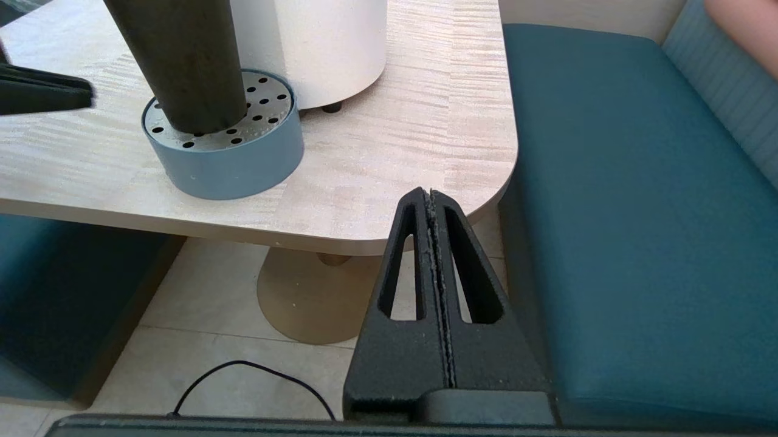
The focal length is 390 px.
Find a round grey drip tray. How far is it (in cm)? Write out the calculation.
Location: (225, 164)
Edge pixels: (160, 160), (298, 116)
Size in the image = sqrt((298 - 160)^2 + (160 - 116)^2) = 145 px
Actual size: about 11.2 cm
Depth = focal length * actual size / size in the image = 390 * 11.2 / 145 = 30.1 cm
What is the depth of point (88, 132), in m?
0.372
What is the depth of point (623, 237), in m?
0.701
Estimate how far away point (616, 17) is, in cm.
124.2
